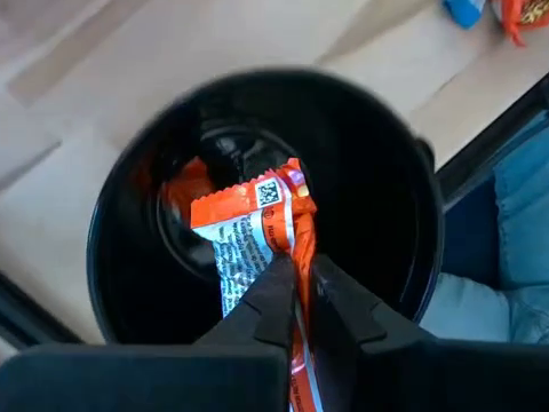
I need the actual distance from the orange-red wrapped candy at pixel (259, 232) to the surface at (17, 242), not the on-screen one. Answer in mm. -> It's about 202 millimetres.
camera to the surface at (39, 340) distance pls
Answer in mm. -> Looks like 229 millimetres.
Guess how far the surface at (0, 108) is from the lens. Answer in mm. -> I'd say 214 millimetres.
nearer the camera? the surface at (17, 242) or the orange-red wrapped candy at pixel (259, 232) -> The orange-red wrapped candy at pixel (259, 232) is closer to the camera.
